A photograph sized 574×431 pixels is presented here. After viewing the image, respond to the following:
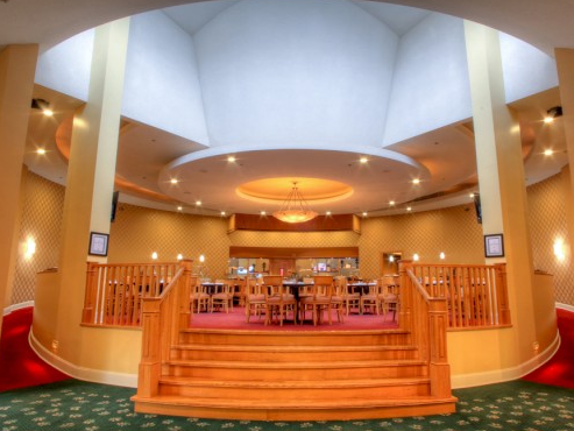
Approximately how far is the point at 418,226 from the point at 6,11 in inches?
569

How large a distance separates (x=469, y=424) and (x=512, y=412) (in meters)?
0.69

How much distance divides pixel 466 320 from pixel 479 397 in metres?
1.22

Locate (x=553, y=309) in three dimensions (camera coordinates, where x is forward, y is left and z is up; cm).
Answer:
(688, -472, -166)

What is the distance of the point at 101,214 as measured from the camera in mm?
6490

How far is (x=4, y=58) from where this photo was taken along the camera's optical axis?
5.26 m

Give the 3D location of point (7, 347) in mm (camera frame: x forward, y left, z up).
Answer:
(6316, 4474, -2119)

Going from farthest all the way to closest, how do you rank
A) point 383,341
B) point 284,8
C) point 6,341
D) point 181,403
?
point 284,8, point 6,341, point 383,341, point 181,403

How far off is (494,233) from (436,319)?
263 cm

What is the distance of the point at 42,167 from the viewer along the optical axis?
10.6 m

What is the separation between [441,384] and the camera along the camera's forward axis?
4.45 meters

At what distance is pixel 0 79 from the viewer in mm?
5211

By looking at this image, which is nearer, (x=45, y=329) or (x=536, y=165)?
(x=45, y=329)

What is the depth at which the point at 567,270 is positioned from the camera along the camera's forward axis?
1051 cm

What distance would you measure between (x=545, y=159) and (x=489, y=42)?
414 centimetres

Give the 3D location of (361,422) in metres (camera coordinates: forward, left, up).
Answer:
(4.03, -0.77, -2.14)

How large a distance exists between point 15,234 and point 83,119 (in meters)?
5.16

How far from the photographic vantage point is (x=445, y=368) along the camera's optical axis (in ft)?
14.8

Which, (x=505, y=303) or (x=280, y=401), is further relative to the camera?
(x=505, y=303)

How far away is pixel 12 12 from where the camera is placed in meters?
4.59

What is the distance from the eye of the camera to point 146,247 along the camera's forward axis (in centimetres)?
1541

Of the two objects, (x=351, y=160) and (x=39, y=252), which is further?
(x=39, y=252)

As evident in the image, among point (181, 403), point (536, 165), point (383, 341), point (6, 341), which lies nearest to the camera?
point (181, 403)
